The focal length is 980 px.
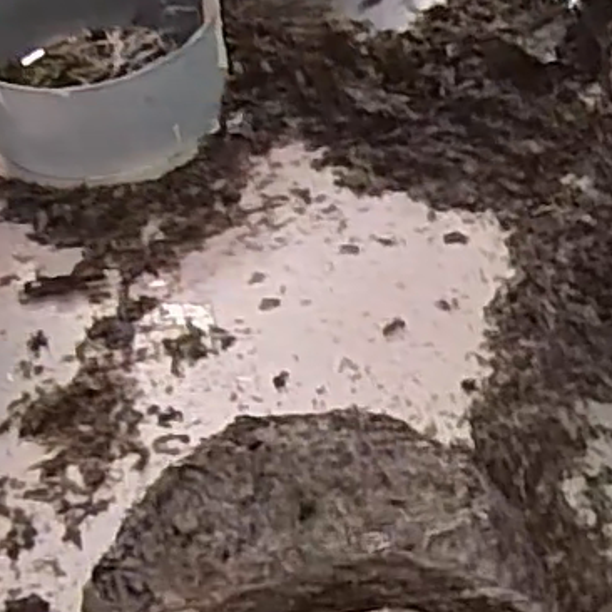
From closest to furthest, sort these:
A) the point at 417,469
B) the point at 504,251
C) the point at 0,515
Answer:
the point at 417,469
the point at 0,515
the point at 504,251

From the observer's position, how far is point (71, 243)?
2.225 feet

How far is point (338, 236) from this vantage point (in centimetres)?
67.7

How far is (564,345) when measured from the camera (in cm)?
59.3

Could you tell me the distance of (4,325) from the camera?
0.646 m

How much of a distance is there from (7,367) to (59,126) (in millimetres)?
190

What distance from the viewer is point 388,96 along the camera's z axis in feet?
2.435

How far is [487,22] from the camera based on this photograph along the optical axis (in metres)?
0.771

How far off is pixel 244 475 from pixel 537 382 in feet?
0.672

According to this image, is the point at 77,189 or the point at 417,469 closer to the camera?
the point at 417,469

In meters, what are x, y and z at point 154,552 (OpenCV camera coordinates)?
(-0.069, 0.112, 0.453)

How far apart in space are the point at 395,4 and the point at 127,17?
0.754 feet

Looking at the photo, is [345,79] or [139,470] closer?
[139,470]

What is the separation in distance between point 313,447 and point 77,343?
0.712ft

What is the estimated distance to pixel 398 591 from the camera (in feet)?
0.960

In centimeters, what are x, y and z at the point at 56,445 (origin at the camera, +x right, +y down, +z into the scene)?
(-14.6, 8.1, 58.0)

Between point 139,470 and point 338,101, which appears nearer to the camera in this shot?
point 139,470

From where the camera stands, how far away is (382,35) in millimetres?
766

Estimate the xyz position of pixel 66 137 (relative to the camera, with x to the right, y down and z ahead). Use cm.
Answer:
(-17.5, -12.3, 71.8)

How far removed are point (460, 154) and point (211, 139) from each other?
19.0cm

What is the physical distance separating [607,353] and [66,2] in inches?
20.32

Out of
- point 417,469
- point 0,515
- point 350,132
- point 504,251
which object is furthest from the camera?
point 350,132

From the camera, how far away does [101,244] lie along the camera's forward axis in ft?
2.215
